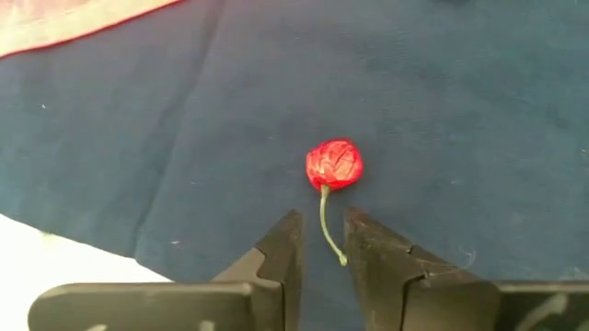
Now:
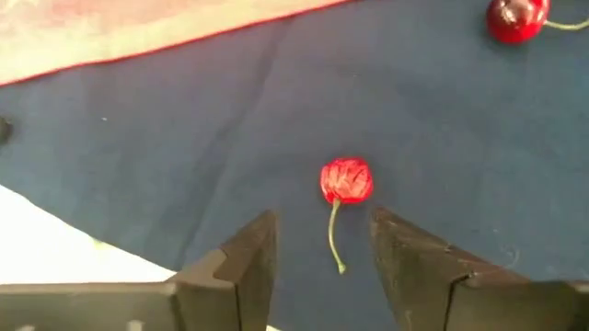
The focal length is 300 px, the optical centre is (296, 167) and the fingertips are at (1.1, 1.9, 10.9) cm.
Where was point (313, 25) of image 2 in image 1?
out of view
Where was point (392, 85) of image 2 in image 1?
[341, 43]
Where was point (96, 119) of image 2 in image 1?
[35, 107]
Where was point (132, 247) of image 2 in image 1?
[80, 237]
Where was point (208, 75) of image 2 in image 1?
[150, 51]
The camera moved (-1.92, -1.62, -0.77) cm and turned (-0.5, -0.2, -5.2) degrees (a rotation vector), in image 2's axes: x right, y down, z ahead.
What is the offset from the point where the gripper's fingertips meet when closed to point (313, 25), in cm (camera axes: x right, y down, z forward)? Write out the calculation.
Match in image 1: out of view, so can't triangulate
Depth by eye ≈ 14.6 cm
Right of the camera = (x − centre x) × depth ÷ focal length = (313 − 296) × 14.6 ÷ 300 = 0.8 cm
Down from the camera = (y − centre y) × depth ÷ focal length = (25 − 167) × 14.6 ÷ 300 = -6.9 cm
From the fingertips = (right, down, depth) − fingertips = (0.8, -6.9, 14.6) − (1.1, 1.9, 10.9) = (-0.3, -8.8, 3.7) cm
Between the fingers? no
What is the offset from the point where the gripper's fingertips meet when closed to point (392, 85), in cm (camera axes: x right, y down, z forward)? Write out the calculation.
Match in image 1: (341, 43)
Lens distortion: small
Corrected for the turn = (341, 43) rotated by (0.5, 0.2, 5.2) degrees = (353, 45)
Parallax in y = 45 − 85 = -40 px
Pixels from centre = 45 − 167 = -122 px
Depth = (focal length × move down − pixels from centre × move ahead) ÷ parallax = (300 × (-1.62) − (-122) × (-0.77)) ÷ (-40) = (-486 − 93.94) ÷ (-40) = -579.94 ÷ (-40) = 14.5 cm
Right of the camera = (x − centre x) × depth ÷ focal length = (392 − 296) × 14.5 ÷ 300 = 4.6 cm
Down from the camera = (y − centre y) × depth ÷ focal length = (85 − 167) × 14.5 ÷ 300 = -4.0 cm
From the fingertips = (right, down, depth) − fingertips = (4.6, -4.0, 14.5) − (1.1, 1.9, 10.9) = (3.5, -5.9, 3.6) cm
Between the fingers? no
